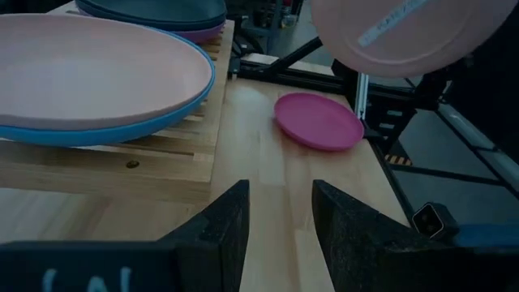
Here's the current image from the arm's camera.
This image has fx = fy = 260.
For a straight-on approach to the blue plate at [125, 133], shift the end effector 0.092 metres to the left and 0.011 metres up.
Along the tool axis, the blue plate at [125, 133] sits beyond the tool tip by 0.054 metres.
